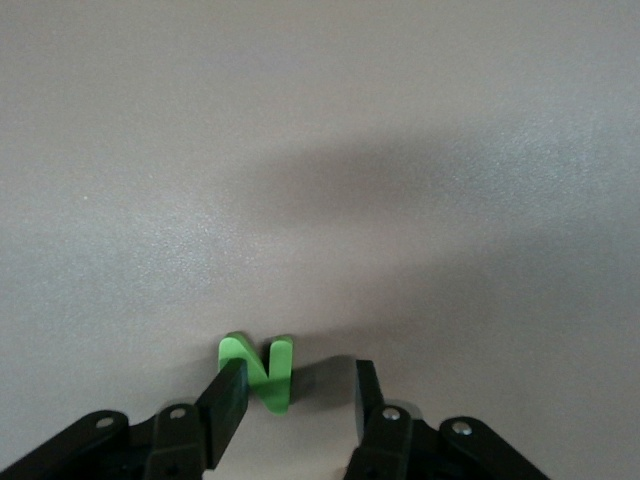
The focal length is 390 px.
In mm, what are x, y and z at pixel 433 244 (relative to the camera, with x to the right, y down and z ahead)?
(46, 0, 161)

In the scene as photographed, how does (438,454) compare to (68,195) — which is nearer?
(438,454)

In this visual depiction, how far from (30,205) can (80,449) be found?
10.8 centimetres

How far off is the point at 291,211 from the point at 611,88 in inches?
5.52

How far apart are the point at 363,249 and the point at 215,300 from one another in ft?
0.21

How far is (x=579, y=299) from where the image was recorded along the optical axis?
0.537 ft

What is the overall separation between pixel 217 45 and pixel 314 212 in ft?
0.25

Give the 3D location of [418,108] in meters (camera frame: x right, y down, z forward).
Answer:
(0.039, -0.055, 0.156)

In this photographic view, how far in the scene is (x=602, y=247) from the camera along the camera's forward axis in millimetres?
162

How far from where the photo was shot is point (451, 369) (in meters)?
0.17

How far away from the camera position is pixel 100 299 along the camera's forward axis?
0.526ft

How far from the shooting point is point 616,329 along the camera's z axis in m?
0.17

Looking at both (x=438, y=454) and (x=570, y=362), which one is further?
(x=570, y=362)

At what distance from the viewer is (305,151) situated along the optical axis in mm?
157

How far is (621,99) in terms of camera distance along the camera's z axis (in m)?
0.16

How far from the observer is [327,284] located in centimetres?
16.1

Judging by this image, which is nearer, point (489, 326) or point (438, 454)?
point (438, 454)

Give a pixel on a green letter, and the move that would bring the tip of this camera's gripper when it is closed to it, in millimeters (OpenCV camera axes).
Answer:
(278, 384), offset (-8, -5, -6)
